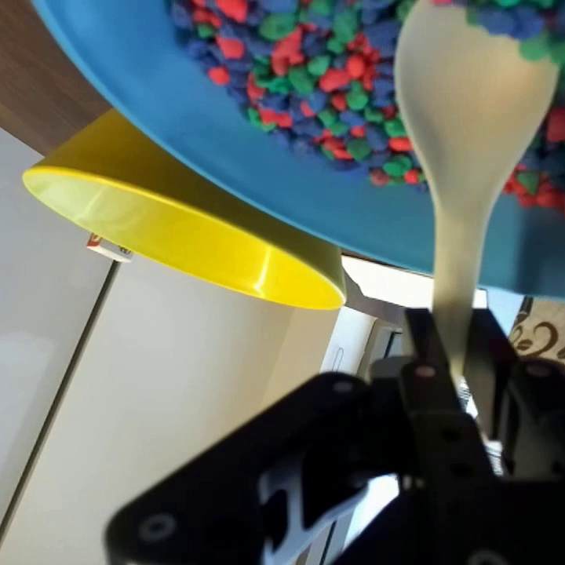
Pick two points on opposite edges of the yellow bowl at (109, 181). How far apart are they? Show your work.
Real size ≈ 16.7 cm
Edges: (61, 146), (325, 308)
Size in the image = √((325 - 61)² + (308 - 146)²) = 310 px
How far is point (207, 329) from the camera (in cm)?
178.2
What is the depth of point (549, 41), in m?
0.129
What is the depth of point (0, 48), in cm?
30.9
